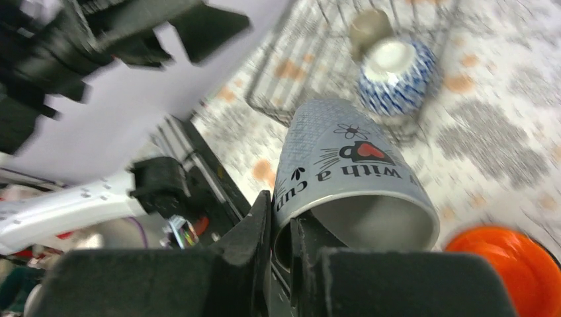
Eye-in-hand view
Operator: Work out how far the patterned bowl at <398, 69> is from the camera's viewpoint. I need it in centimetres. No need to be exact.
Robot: Around 36cm.
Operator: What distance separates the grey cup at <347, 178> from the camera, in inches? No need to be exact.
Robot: Around 4in.
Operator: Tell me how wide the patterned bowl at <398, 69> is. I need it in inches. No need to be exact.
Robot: Around 4in.
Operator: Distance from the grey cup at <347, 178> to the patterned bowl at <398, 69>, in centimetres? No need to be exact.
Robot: Around 31cm.
